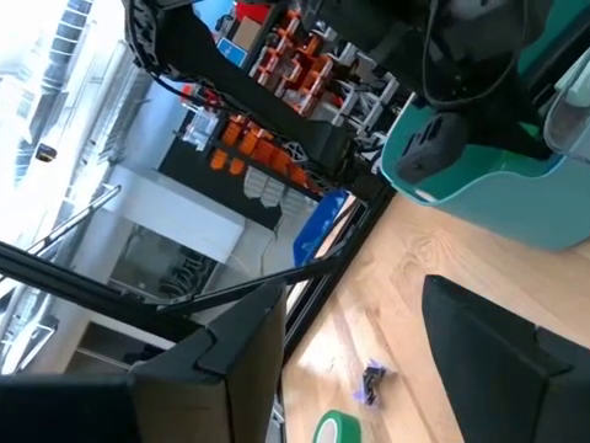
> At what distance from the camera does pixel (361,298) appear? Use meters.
0.558 meters
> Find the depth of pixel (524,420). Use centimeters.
6.1 centimeters
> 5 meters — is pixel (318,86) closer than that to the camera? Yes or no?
yes
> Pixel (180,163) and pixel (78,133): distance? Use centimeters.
96.2 centimeters
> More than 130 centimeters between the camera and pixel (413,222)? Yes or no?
no
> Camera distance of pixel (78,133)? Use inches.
152.1 inches
